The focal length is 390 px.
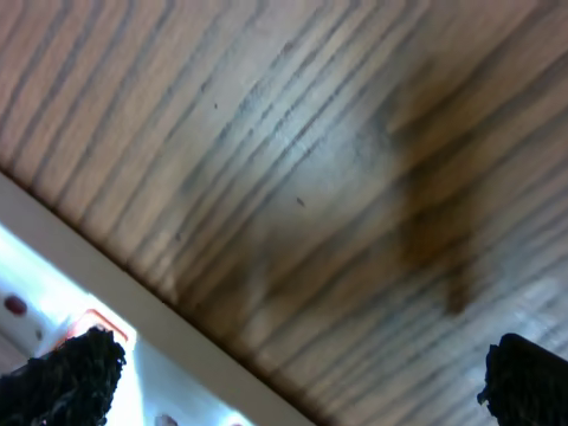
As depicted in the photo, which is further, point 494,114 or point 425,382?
point 425,382

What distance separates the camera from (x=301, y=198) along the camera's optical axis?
0.113m

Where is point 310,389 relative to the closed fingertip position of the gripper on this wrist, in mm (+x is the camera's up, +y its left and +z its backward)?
(-25, -3, -34)

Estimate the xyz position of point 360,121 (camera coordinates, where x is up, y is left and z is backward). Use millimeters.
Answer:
(25, -21, -103)

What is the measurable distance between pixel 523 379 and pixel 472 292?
0.031 metres

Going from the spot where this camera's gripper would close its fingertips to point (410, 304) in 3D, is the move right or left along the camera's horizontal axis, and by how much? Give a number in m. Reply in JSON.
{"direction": "right", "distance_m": 0.032}

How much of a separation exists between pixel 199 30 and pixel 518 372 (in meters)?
0.118

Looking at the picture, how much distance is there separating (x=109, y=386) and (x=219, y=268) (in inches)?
1.73

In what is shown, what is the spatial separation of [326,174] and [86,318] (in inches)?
3.15

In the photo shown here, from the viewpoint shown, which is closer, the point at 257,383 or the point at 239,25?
the point at 239,25

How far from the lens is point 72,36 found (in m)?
0.115

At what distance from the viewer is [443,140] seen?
10.0 cm

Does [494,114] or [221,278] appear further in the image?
[221,278]

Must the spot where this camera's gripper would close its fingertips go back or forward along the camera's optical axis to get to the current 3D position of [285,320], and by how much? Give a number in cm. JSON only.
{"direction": "forward", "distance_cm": 2.9}

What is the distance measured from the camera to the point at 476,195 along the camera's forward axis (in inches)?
3.99

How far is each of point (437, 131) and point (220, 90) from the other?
6.1cm

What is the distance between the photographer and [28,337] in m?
0.112

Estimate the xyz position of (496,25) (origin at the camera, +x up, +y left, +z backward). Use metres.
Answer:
(0.046, -0.052, -0.090)

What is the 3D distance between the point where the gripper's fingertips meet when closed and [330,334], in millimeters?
29

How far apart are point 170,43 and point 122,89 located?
0.020 metres

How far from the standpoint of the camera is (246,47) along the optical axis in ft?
0.345

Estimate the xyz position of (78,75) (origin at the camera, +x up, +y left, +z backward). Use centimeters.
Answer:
(4.1, 6.1, -11.7)

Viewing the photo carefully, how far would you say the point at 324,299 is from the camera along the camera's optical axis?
0.119 metres

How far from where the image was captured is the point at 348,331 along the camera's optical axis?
0.120 meters

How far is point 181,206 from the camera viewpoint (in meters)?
0.121
